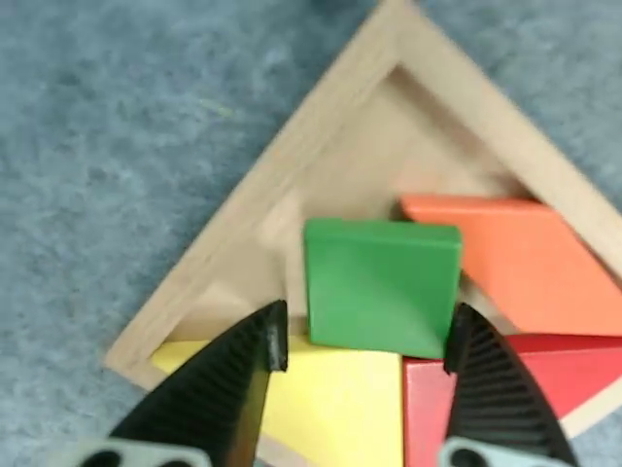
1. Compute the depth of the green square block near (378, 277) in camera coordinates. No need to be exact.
Looks like 109 millimetres.
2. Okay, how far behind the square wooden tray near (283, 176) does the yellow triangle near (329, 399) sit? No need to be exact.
About 24 millimetres.
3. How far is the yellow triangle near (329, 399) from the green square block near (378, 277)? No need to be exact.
Roughly 44 millimetres in a straight line.
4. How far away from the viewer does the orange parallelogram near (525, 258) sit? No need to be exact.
Depth: 108 millimetres.
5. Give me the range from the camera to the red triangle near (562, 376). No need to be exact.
Its depth is about 122 millimetres.
